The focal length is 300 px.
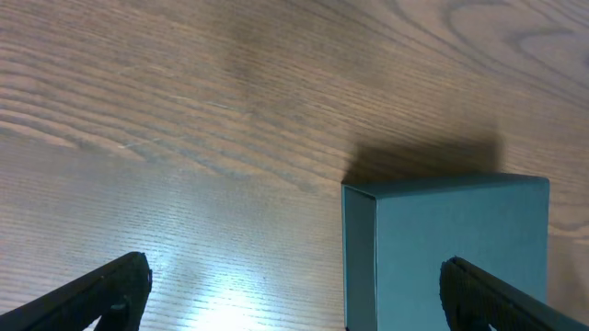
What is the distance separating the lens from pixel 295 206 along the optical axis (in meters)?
0.337

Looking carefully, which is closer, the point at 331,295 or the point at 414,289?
the point at 414,289

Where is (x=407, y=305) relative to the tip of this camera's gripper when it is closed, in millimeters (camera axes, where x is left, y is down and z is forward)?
(-106, 99, 187)

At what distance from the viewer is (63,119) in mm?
278

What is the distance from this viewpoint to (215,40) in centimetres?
30.4

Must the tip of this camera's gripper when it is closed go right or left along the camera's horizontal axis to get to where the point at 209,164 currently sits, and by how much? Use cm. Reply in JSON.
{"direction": "left", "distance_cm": 9.0}

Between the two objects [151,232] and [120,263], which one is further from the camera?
[151,232]

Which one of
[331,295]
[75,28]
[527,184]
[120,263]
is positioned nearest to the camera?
[120,263]

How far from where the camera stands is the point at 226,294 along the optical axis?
0.325 meters

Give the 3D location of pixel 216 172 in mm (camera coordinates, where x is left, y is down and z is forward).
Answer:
(84, 7, 314)

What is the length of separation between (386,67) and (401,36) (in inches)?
1.65

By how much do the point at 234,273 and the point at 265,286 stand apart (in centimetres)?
3.9

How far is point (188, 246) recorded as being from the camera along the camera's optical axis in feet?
1.025

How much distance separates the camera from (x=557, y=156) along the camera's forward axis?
0.422 m

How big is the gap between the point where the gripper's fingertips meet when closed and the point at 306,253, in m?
0.258

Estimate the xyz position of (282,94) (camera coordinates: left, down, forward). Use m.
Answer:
(0.015, -0.078, 0.324)

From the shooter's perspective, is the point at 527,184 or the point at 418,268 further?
the point at 527,184

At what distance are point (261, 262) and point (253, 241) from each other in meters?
0.026

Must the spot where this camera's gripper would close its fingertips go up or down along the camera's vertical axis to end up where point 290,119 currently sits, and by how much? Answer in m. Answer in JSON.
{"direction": "up", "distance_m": 0.084}

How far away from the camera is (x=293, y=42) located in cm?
32.3

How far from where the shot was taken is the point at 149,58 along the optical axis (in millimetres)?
291

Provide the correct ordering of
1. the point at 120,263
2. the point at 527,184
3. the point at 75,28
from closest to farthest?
the point at 120,263, the point at 75,28, the point at 527,184

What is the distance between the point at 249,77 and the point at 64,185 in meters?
0.207

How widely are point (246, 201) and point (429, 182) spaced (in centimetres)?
20.3

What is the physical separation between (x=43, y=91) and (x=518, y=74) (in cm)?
54.6

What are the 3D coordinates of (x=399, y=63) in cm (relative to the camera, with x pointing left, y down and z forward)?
(-12.2, -12.1, 35.4)

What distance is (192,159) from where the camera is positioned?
0.307 metres
